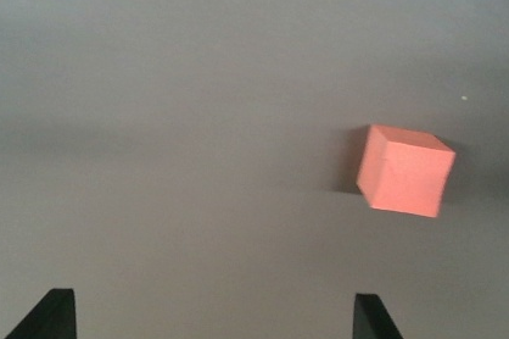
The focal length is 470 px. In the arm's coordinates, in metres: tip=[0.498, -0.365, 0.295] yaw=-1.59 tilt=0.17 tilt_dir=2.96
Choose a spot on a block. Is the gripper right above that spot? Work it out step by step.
Block: at (407, 165)
Going straight down, the gripper lands at: (242, 124)
Gap right in the image ≈ 0.140 m
Gap up in the image ≈ -0.024 m
Image right, in the arm's axes = (cos(yaw), sin(yaw)) = (cos(-1.59), sin(-1.59)) = (-0.019, -1.000)
Image up, in the arm's axes = (-sin(yaw), cos(yaw)) = (1.000, -0.019)
Move = gap right * image right + gap up * image up = 0.140 * (-0.019, -1.000) + (-0.024) * (1.000, -0.019) = (-0.027, -0.140) m
Goal = tip + move = (0.498, -0.365) + (-0.027, -0.140) = (0.471, -0.505) m
Length of the move = sqrt((-0.027)^2 + (-0.140)^2) = 0.143 m
Lined up (within 0.02 m)? 0.143 >= 0.02, so no
